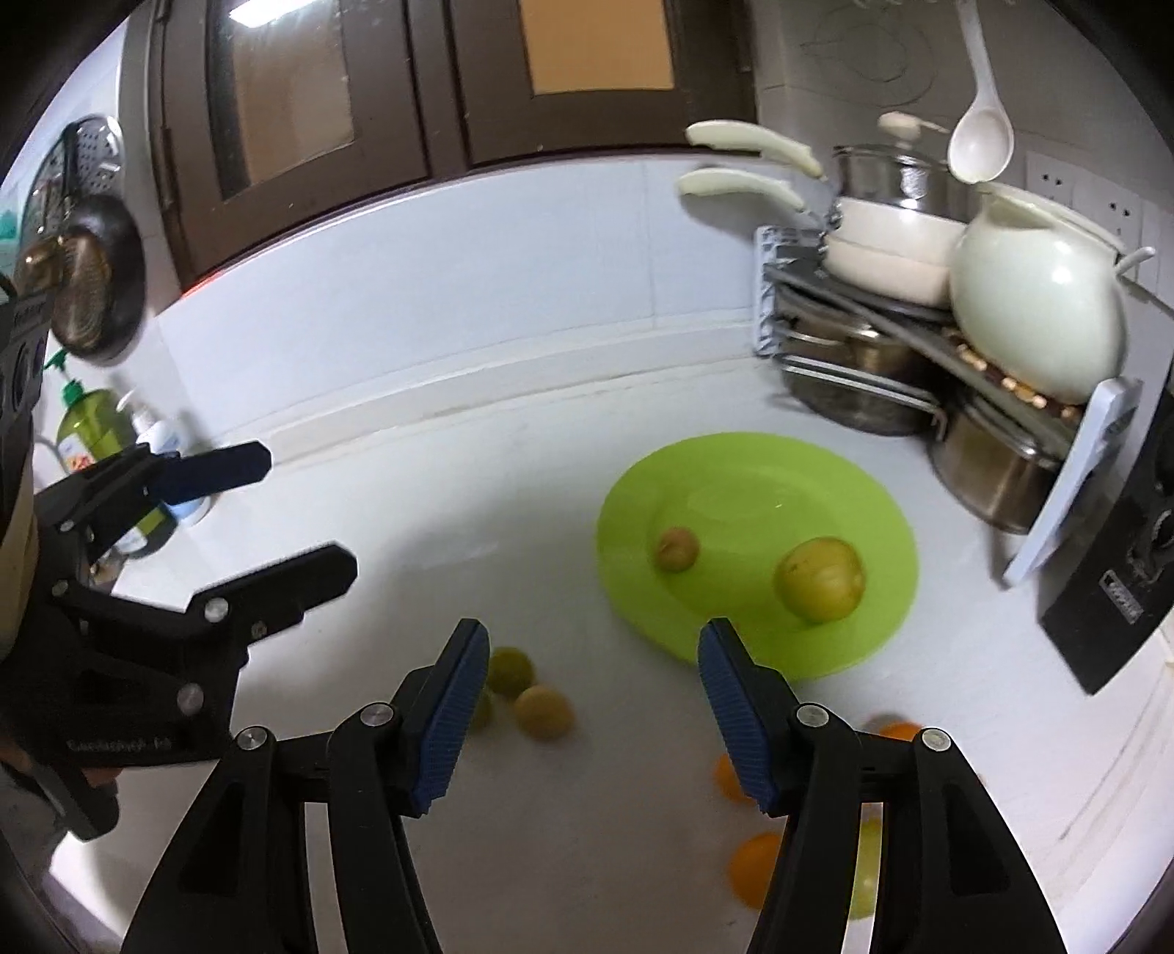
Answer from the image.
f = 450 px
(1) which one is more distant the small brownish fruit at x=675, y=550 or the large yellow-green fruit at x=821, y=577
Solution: It would be the small brownish fruit.
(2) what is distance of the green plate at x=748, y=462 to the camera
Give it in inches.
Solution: Maybe 13.6 inches.
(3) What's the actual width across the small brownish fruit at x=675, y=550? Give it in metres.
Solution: Looks like 0.028 metres.
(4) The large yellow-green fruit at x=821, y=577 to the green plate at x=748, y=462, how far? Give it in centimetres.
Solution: It's about 15.0 centimetres.
